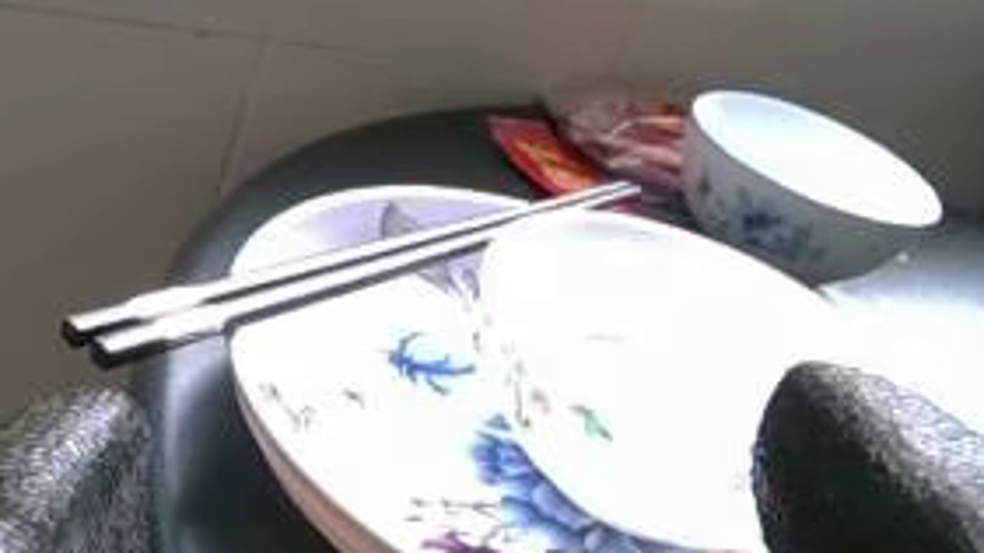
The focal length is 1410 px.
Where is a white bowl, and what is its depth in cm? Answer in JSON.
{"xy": [789, 187], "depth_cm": 54.5}
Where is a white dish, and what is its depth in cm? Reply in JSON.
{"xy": [639, 337], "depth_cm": 46.3}
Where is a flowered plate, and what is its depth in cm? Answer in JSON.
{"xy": [369, 390], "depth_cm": 43.3}
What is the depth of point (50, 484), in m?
0.080
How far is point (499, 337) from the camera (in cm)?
39.5
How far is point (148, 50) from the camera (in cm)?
60.2
